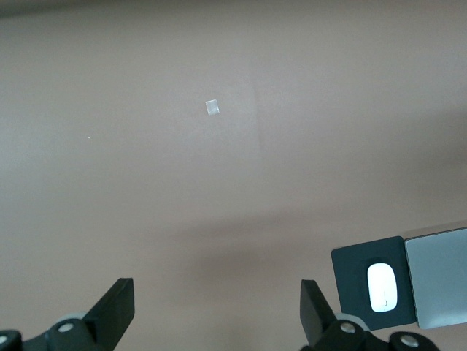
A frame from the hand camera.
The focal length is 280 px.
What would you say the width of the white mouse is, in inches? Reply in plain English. Roughly 2.4 in.
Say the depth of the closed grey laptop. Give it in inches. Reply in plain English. The closed grey laptop sits about 24.4 in away.
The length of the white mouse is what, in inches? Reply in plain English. That's around 4.4 in.
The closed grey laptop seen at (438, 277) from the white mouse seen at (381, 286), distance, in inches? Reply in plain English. I get 5.0 in.
